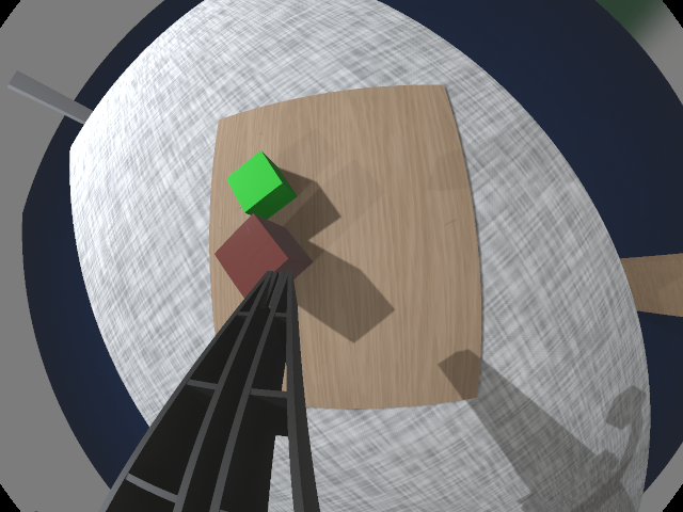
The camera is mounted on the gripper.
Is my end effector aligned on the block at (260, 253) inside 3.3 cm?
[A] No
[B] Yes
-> B
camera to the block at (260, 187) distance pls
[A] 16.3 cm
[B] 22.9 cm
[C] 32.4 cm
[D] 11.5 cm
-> A
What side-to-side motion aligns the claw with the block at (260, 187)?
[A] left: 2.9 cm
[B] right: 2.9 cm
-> A
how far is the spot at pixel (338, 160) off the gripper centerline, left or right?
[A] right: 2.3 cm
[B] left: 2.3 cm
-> A
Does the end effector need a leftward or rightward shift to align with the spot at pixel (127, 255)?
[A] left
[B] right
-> A
